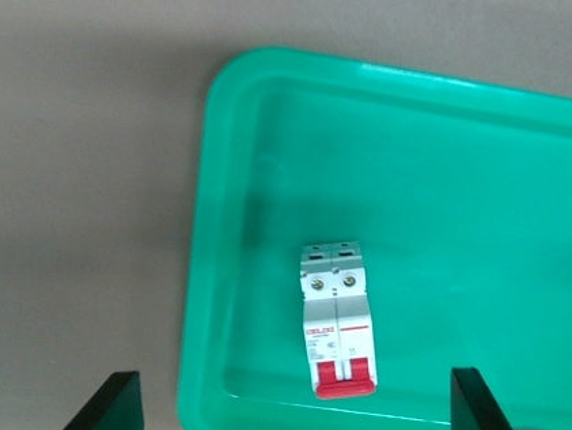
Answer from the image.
how far is the spot at [424, 282] from the green tray near [504, 212] in real life
It may not be in the frame, in which case answer "n/a". 6.7 cm
How far away from the viewer does the spot at [499, 340] sit? 34.6 cm
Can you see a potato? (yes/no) No
Estimate the distance between the camera and the breaker. It may not be in the frame, in which case answer "n/a". 27.6 cm
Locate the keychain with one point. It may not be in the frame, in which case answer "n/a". n/a
